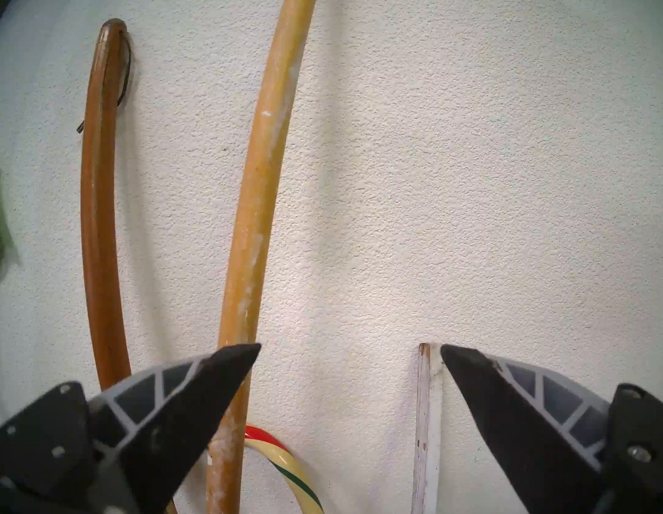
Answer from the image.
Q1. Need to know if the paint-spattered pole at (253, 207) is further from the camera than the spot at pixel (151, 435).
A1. Yes.

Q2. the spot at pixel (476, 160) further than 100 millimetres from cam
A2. Yes.

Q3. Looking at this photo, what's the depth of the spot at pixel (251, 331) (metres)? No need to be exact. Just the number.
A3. 0.19

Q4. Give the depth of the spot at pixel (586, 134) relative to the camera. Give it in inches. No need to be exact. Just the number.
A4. 10

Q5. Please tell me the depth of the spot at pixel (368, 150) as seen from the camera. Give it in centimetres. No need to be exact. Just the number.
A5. 28

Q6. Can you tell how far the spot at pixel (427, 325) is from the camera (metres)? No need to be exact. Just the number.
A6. 0.30

